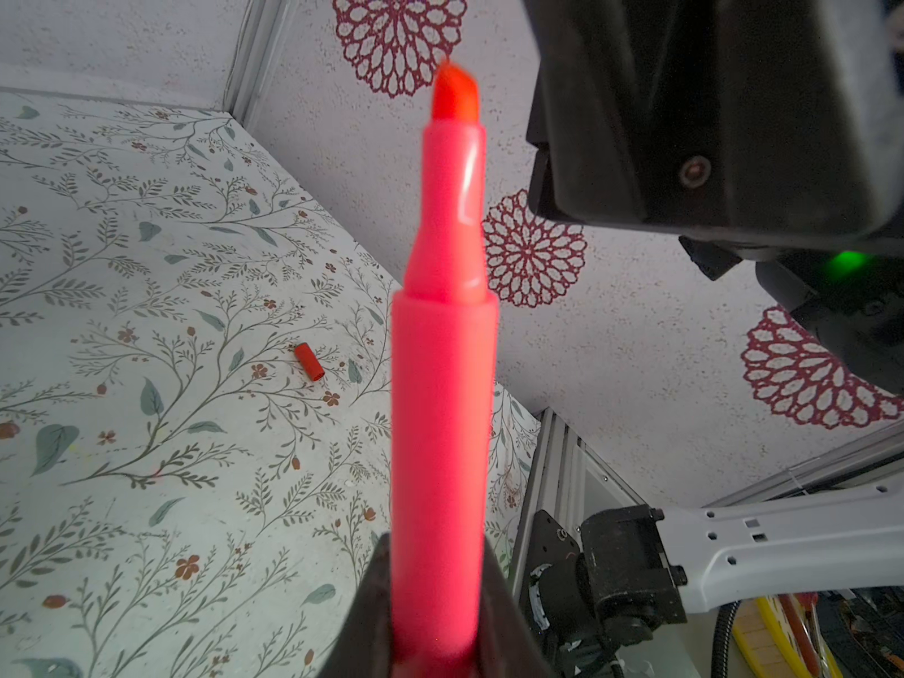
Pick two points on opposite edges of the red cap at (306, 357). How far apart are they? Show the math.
Actual span ≈ 4.3 cm
Endpoints: (297, 344), (320, 379)
Span in pixels = √((320 - 297)² + (379 - 344)²) = 42 px
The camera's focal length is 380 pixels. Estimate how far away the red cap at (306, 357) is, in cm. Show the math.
Distance from the camera = focal length × actual span / span in pixels = 380 × 4.3 / 42 = 38.9 cm
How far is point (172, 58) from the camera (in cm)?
54.7
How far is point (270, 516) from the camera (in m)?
0.302
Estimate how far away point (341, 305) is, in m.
0.504
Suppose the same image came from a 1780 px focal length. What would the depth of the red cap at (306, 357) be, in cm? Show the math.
Distance from the camera = focal length × actual span / span in pixels = 1780 × 4.3 / 42 = 182.2 cm
